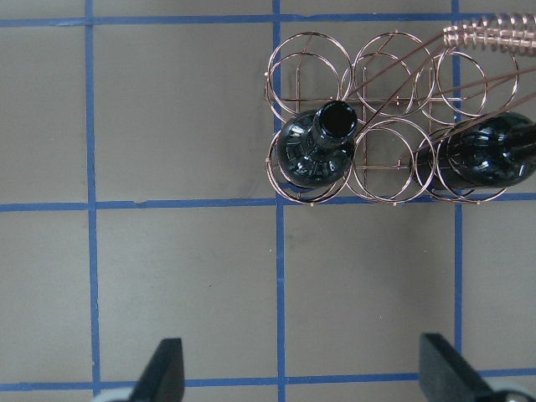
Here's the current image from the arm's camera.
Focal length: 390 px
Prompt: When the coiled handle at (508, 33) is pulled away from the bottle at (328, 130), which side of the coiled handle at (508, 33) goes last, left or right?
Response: left

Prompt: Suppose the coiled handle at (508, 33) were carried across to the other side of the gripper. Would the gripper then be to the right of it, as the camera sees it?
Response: yes

